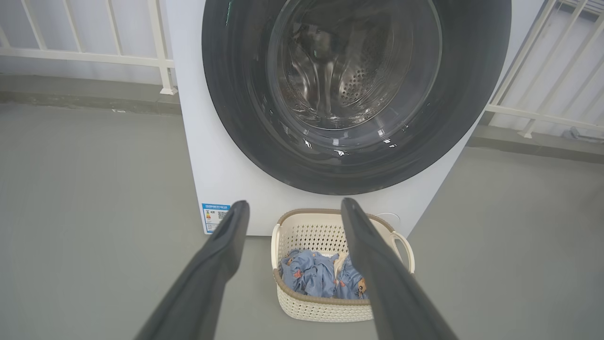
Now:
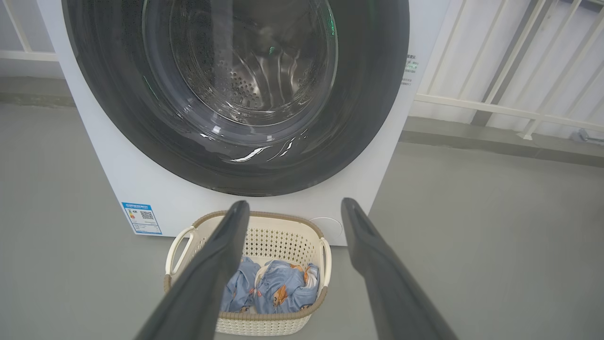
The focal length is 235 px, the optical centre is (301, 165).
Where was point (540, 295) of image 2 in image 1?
[562, 275]
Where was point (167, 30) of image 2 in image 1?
[284, 42]
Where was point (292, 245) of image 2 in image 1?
hidden
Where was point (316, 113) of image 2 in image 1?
[404, 119]
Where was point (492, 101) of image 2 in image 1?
[498, 102]
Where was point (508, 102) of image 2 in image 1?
[510, 103]
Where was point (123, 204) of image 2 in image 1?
[203, 205]
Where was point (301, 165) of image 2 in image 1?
[388, 166]
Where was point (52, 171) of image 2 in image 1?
[94, 173]
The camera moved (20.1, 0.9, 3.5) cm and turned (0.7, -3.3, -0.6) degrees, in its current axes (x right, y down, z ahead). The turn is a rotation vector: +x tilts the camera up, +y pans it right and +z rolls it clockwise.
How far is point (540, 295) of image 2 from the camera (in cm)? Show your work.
In image 1: (562, 275)
Lens distortion: too large to triangulate
Estimated depth ≈ 58.6 cm
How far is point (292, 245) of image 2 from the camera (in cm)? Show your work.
In image 1: hidden, so can't triangulate
Estimated depth ≈ 55.7 cm
